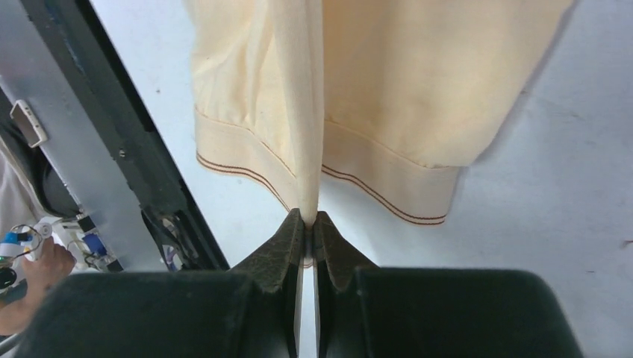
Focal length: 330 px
1. How do pixel [605, 198] and pixel [116, 172] compare, which is closer to the camera?
pixel [605, 198]
2. Next: pixel [386, 313] or pixel [70, 43], which is closer to the camera?
pixel [386, 313]
3. Could you check if pixel [539, 222] is closer to the camera than 27 cm?
yep
4. I want to know how far pixel [46, 104] is from the camera. Report lengths in cm.
51.3 cm
5. how far away is pixel [615, 59] from the camera in this shot
Report lengths in cm.
9.5 cm
6. What's the 3D distance pixel [615, 59] to pixel [70, 43] (cm)?
44.1 cm
7. Estimate the distance that separates pixel [539, 222] and pixel [605, 198]. Report lengths in cm.
2.4 cm
